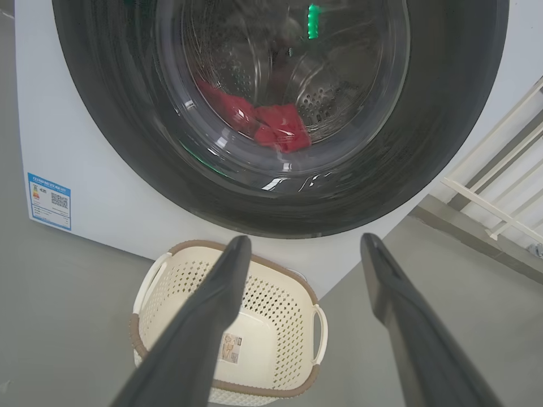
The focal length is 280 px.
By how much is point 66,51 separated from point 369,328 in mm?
813

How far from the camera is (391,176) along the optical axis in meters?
0.373

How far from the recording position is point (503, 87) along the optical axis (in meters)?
0.328

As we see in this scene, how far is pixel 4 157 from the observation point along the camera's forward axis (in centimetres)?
63.1

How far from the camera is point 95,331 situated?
483 millimetres

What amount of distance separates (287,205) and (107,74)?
283 mm

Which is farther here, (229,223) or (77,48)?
(229,223)

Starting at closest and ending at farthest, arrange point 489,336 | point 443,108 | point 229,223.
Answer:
point 443,108, point 229,223, point 489,336

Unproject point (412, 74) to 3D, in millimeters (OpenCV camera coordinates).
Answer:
(167, -153, 308)

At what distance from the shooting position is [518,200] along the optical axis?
1321 millimetres

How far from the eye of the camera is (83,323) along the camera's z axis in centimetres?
48.6

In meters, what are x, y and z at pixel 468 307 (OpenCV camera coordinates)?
(0.759, 0.406, 0.994)

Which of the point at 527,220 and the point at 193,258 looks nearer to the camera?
the point at 193,258

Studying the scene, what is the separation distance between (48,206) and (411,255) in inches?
45.15

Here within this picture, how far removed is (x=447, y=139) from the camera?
330 mm

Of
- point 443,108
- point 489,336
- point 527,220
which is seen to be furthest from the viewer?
point 527,220

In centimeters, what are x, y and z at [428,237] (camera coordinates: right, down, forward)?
(75.7, 16.6, 126.8)

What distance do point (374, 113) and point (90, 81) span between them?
364 millimetres

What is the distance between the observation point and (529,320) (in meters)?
1.100

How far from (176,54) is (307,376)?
1.672 feet

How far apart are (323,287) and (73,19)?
0.590 meters

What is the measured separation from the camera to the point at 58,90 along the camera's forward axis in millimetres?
398
